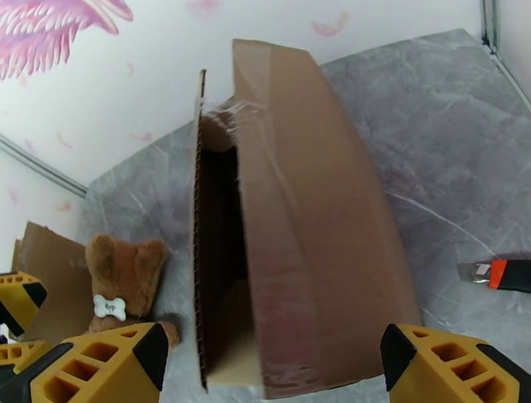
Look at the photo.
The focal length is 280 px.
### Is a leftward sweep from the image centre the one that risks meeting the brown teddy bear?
Yes

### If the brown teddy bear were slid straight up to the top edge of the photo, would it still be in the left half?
Yes

